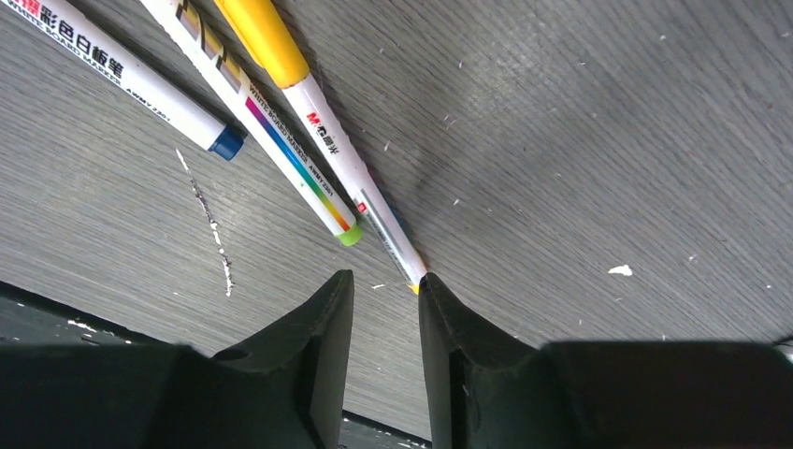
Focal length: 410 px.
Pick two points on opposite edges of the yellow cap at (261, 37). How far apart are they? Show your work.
True size ≈ 1.3 cm
Endpoints: (245, 48), (284, 23)
Size in the image = √((284 − 245)² + (48 − 23)²) = 46 px
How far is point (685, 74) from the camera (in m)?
0.118
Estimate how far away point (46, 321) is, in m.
0.212
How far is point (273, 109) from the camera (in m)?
0.130
